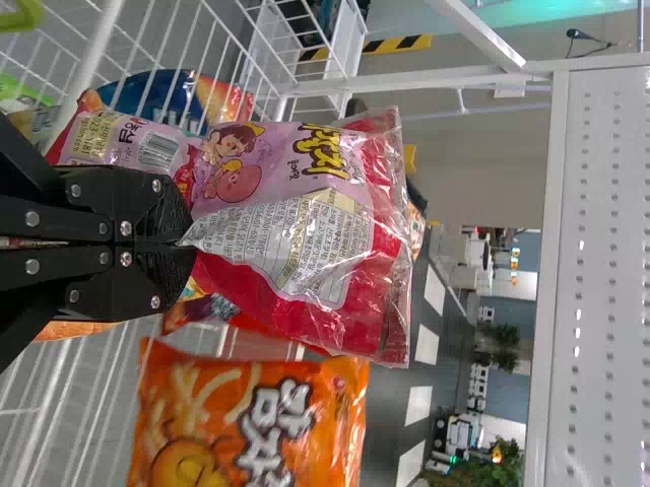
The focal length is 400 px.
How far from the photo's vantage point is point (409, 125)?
1.684 m

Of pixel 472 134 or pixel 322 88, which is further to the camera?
pixel 472 134

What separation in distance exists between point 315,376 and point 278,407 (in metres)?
0.043

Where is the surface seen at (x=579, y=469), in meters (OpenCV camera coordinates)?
(0.196, 0.180, 0.311)

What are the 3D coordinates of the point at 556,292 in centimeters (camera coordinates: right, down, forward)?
(20.3, 4.6, 35.6)

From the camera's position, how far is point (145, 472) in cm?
35.8

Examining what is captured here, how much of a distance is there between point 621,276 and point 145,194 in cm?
37.7

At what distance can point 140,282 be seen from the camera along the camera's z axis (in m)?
0.134

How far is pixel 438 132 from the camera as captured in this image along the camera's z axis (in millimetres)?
1650

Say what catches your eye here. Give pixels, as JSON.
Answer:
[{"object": "pink bag", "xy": [294, 232]}]

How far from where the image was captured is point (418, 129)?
5.507ft

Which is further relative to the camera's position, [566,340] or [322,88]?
[322,88]

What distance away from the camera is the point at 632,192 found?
14.03 inches

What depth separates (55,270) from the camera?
10.0 centimetres

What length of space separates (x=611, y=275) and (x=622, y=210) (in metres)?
0.061

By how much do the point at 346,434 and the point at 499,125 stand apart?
146.7cm

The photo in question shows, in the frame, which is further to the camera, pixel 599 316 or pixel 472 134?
pixel 472 134

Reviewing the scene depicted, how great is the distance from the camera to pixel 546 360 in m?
0.342
